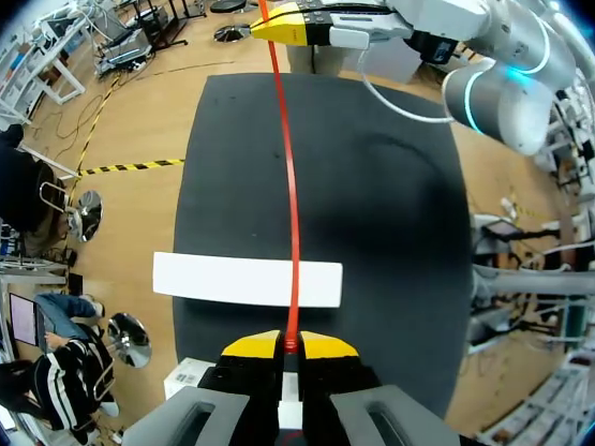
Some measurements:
<question>Tell me if the spot at <180, 113> is farther away than the spot at <377, 271>. True or false?</question>
<answer>true</answer>
<question>Work out whether the spot at <352, 322> or the spot at <388, 147> is the more distant one.</question>
<answer>the spot at <388, 147></answer>
<question>Along the viewing direction, how far away is the spot at <227, 129>?</question>
<answer>around 451 millimetres</answer>
<question>Depth-wise, which is further back, the spot at <204, 223> or the spot at <442, 124>?</question>
<answer>the spot at <442, 124></answer>
<question>How far is it from the spot at <442, 124> over to the spot at <352, 322>?</question>
<answer>around 581 millimetres</answer>
